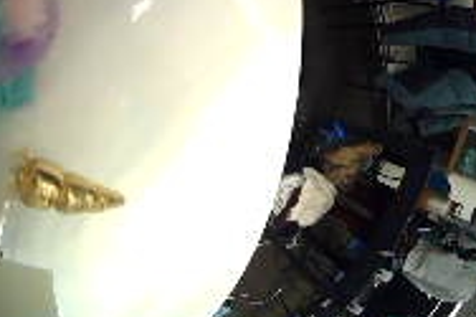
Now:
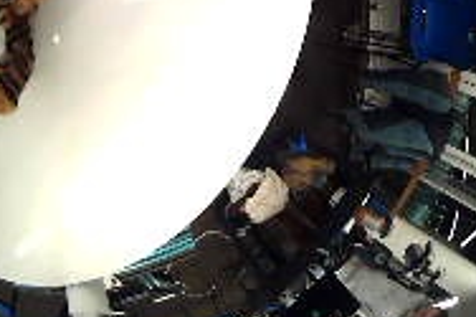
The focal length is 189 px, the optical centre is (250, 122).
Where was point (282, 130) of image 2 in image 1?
[311, 120]
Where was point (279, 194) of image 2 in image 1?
[325, 192]
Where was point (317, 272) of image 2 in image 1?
[385, 276]
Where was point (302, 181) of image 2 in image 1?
[348, 173]
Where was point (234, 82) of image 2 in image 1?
[157, 161]
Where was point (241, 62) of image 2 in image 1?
[153, 107]
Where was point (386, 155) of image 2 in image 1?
[433, 117]
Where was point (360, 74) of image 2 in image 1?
[379, 32]
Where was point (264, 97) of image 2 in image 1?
[253, 153]
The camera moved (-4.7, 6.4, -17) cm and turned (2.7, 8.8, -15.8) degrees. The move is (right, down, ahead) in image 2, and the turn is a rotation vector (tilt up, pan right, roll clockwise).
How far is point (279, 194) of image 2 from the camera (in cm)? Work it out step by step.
In image 1: (325, 192)
Lens distortion: too large to triangulate
Estimated depth ≈ 127.1 cm
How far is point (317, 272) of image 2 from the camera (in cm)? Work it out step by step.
In image 1: (385, 276)
Lens distortion: too large to triangulate
Estimated depth ≈ 72.9 cm
